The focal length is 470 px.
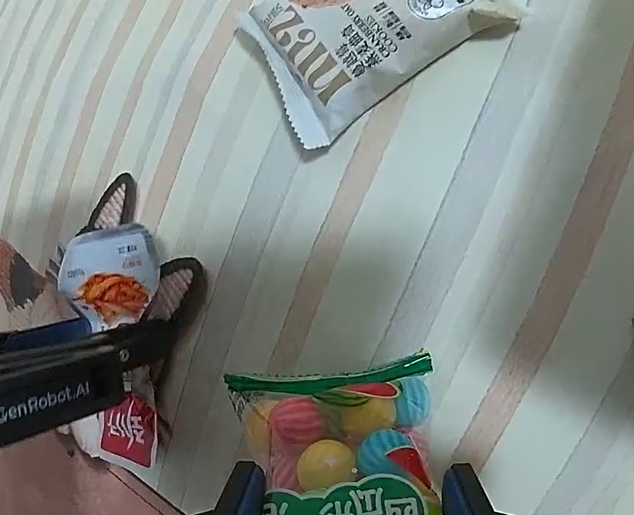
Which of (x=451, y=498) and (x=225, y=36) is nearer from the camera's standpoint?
(x=451, y=498)

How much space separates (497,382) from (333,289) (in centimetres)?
7.0

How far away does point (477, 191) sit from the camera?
0.162 meters

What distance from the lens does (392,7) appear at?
15.7 cm

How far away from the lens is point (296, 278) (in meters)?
0.187

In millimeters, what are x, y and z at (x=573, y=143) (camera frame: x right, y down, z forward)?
(90, -45, 150)

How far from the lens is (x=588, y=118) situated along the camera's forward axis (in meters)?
0.148

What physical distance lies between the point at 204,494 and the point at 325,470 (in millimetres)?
122

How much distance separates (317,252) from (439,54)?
9.1cm

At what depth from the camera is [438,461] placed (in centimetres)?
15.9

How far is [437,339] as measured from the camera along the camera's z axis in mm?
166

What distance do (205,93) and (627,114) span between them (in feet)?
0.573

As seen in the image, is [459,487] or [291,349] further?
[291,349]

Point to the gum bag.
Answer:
(347, 499)

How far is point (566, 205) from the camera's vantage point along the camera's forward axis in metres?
0.150

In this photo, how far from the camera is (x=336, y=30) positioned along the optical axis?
16.8 centimetres

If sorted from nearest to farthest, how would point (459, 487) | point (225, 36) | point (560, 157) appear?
point (459, 487)
point (560, 157)
point (225, 36)

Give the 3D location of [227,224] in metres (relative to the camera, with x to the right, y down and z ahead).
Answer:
(-0.038, -0.014, 0.199)
